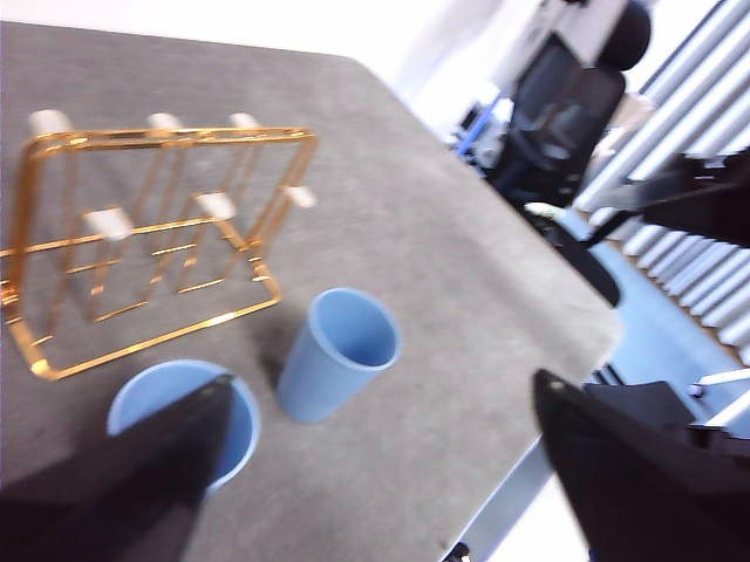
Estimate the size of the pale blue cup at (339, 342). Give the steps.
Actual size ≈ 12.3 cm
Opposite edges: (277, 393), (384, 306)
Apparent size = √((384 - 277)² + (393 - 306)²) = 138 px
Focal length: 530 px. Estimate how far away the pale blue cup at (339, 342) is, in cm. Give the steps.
Distance = focal length × actual size / apparent size = 530 × 12.3 / 138 = 47.2 cm
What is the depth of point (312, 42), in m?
1.031
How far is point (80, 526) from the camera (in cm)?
7.6
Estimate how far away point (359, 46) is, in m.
1.132
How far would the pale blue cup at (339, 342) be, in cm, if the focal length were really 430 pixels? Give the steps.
Distance = focal length × actual size / apparent size = 430 × 12.3 / 138 = 38.3 cm
